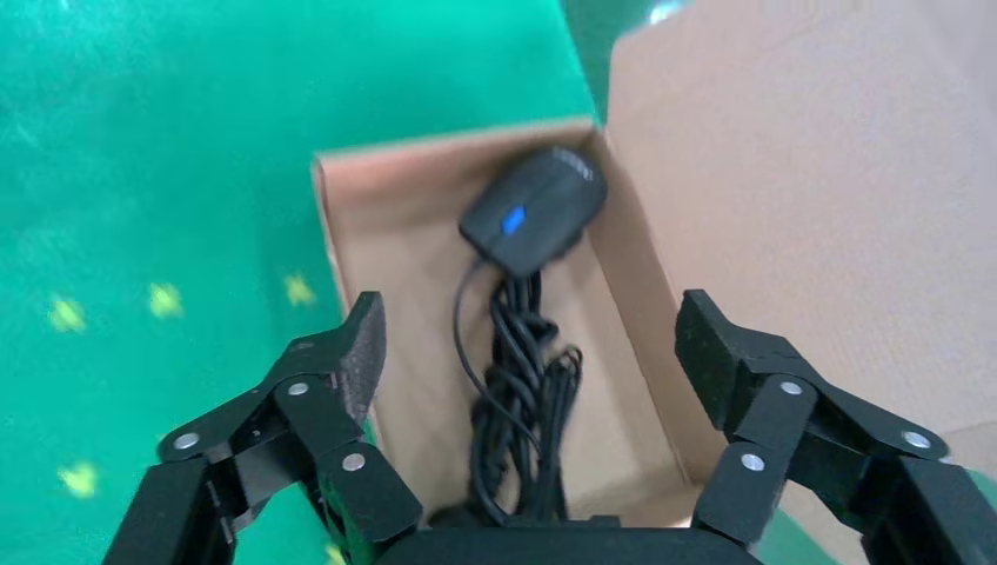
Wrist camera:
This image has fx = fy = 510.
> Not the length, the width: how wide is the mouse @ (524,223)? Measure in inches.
about 2.4 in
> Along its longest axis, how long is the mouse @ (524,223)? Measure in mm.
about 88 mm
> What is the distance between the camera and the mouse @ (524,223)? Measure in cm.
about 31.0 cm
